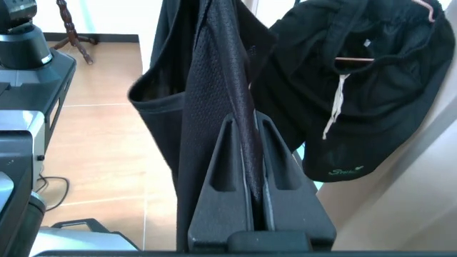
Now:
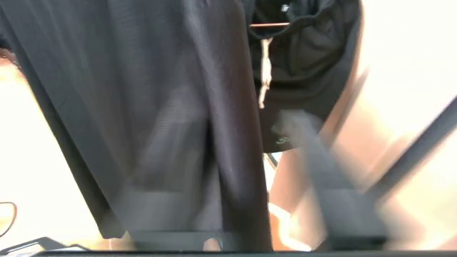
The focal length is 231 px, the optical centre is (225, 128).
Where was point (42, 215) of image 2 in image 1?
[90, 196]
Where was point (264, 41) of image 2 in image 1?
[342, 76]
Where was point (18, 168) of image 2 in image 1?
[75, 148]
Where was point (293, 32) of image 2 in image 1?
[373, 69]
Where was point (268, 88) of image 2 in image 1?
[334, 120]
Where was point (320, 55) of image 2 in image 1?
[397, 94]
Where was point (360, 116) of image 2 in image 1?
[428, 162]
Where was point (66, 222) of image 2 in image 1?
[108, 206]
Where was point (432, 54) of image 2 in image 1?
out of view
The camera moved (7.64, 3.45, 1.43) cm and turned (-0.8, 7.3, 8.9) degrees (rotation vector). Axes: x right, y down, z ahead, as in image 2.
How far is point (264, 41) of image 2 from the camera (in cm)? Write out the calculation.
Same point in image 1: (342, 76)
Lens distortion: small
With the camera's turn undone = (342, 76) rotated by (0.8, -7.3, -8.9) degrees = (299, 61)
Disparity in x = 299 - 264 = 35 px
Pixels from centre = 299 - 225 = 74 px
Depth = (focal length * move right - pixels from centre * move ahead) / disparity = (231 * 7.64 - 74 * 1.43) / 35 = (1764.84 - 105.82) / 35 = 1659.02 / 35 = 47.4 cm
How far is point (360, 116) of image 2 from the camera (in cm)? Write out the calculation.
Same point in image 1: (428, 162)
Lens distortion: too large to triangulate
Depth by eye ≈ 62.1 cm
